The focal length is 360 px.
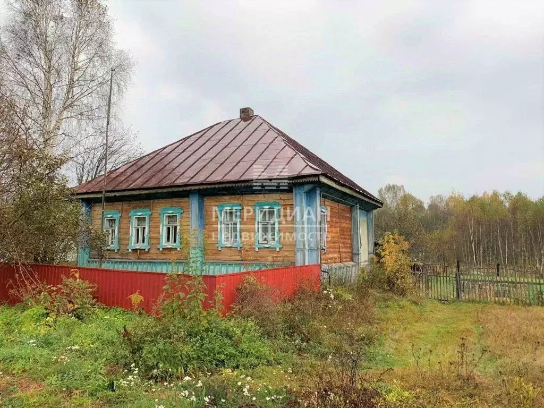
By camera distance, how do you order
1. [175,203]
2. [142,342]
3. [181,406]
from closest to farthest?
[181,406]
[142,342]
[175,203]

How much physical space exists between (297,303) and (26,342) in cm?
504

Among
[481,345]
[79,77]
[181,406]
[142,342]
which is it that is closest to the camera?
[181,406]

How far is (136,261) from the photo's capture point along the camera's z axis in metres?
13.8

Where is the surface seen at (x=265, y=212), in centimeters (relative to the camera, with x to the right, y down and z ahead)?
(-22, 29, 1196)

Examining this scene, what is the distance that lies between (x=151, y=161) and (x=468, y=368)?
45.9 feet

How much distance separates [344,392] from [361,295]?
685 centimetres

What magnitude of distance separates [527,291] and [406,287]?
3.46 metres

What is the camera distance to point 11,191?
915 centimetres

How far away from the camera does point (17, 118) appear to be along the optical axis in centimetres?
946

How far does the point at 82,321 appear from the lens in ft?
23.7

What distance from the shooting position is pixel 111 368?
4.96m

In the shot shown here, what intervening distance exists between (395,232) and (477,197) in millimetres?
37977

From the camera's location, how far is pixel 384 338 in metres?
7.10

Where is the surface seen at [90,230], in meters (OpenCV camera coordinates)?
(-6.00, 0.87, 11.82)

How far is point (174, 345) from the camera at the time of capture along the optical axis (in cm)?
511

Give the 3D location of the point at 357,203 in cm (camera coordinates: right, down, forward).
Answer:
(368, -3, 1549)

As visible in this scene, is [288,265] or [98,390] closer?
[98,390]

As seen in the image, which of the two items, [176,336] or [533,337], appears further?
[533,337]

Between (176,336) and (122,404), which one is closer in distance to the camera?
(122,404)

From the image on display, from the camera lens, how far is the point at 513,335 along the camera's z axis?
7.33m

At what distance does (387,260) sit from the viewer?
12109mm

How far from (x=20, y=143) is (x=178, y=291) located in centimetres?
602
